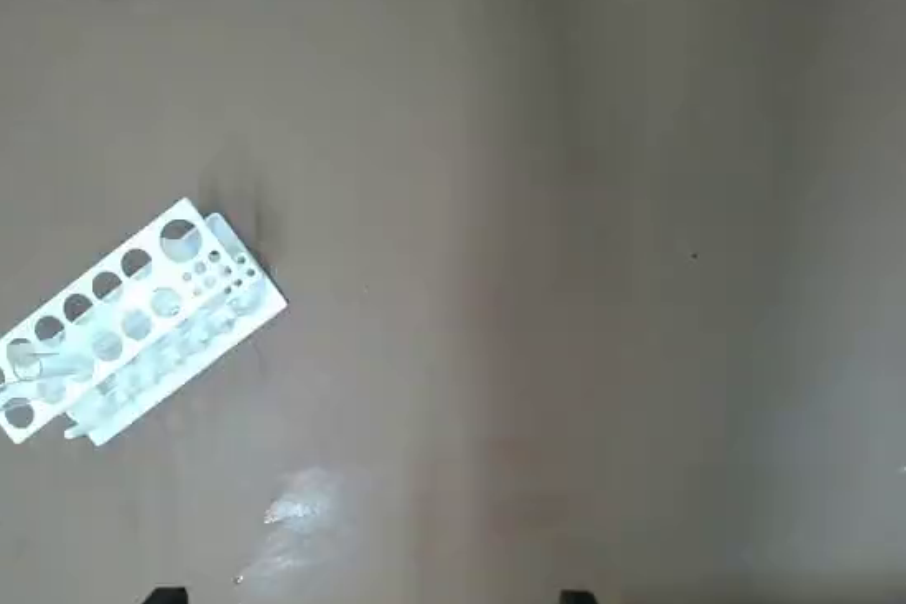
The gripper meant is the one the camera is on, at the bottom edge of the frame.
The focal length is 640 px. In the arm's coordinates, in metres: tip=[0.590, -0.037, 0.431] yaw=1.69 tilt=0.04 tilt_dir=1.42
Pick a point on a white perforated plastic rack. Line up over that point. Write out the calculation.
White perforated plastic rack: pixel (180, 292)
Going straight down, the gripper lands at: (394, 384)
Error right in the picture ≈ -0.155 m
Error up in the picture ≈ 0.082 m
Picture right, in the arm's axes = (cos(yaw), sin(yaw)) = (cos(1.69), sin(1.69)) = (-0.119, 0.993)
Picture up, in the arm's axes = (-sin(yaw), cos(yaw)) = (-0.993, -0.119)
Move = error right × picture right + error up × picture up = -0.155 × (-0.119, 0.993) + 0.082 × (-0.993, -0.119) = (-0.063, -0.164) m
New position = tip + move = (0.590, -0.037) + (-0.063, -0.164) = (0.527, -0.201) m
Distance to move = √((-0.063)² + (-0.164)²) = 0.176 m
Already lined up (within 0.02 m)? 0.176 ≥ 0.02, so no
